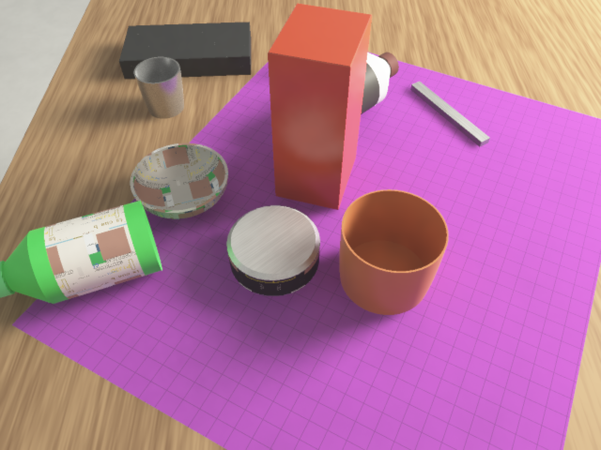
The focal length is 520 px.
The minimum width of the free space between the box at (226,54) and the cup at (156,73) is 35 mm.
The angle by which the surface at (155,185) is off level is 36 deg.
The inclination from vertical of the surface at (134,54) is 90 deg.
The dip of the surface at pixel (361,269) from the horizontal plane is 90 deg.
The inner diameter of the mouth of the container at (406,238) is 85 mm.
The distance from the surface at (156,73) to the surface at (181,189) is 175 mm.
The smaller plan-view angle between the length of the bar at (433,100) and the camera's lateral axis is 59 deg.
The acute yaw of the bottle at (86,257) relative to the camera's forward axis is 68 deg.
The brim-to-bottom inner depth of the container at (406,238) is 69 mm.
